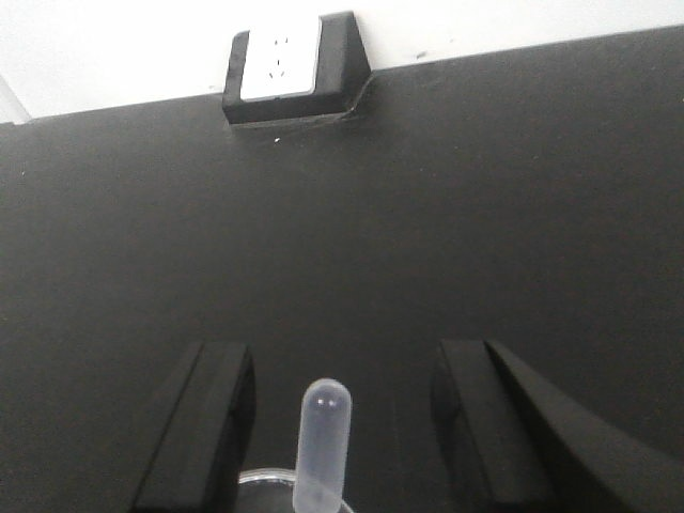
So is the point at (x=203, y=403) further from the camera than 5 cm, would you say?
Yep
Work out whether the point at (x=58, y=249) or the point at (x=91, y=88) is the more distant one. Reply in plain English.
That would be the point at (x=91, y=88).
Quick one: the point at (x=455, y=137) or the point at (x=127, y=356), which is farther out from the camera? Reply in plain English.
That's the point at (x=455, y=137).
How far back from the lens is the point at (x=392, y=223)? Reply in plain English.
It's about 38.3 cm away.
